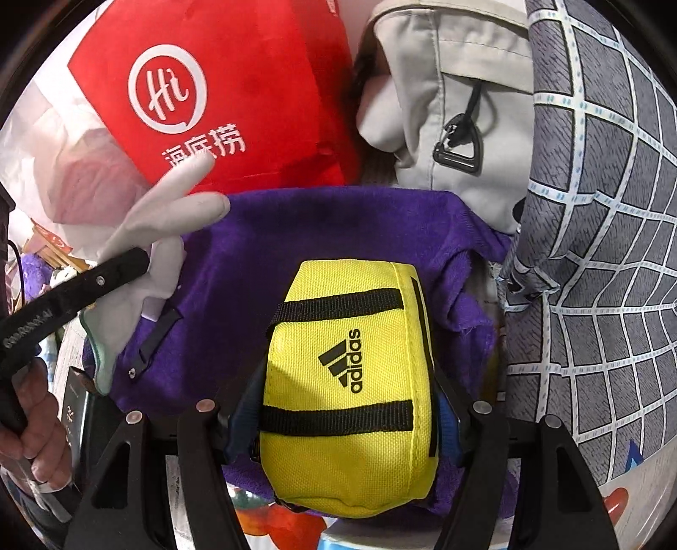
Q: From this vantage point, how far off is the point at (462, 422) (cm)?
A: Around 6.6 centimetres
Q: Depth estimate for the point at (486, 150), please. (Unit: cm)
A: Around 12.9 centimetres
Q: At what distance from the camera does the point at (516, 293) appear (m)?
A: Around 0.128 metres
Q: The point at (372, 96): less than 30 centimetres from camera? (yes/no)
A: Yes
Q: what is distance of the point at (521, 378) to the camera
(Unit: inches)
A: Around 4.3 inches
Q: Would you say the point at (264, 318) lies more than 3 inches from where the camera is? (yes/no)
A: Yes
